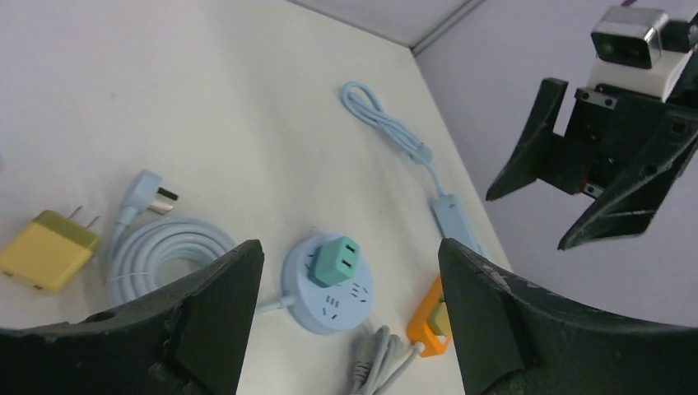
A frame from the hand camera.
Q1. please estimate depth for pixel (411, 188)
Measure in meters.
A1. around 0.625 meters

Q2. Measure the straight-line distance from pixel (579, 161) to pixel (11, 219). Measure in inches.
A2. around 17.8 inches

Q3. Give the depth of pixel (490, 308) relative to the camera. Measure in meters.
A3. around 0.091 meters

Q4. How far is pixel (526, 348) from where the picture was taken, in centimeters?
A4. around 7.3 centimeters

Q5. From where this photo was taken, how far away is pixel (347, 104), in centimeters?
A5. around 57.5 centimeters

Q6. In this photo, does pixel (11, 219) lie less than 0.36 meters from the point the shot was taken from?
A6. yes

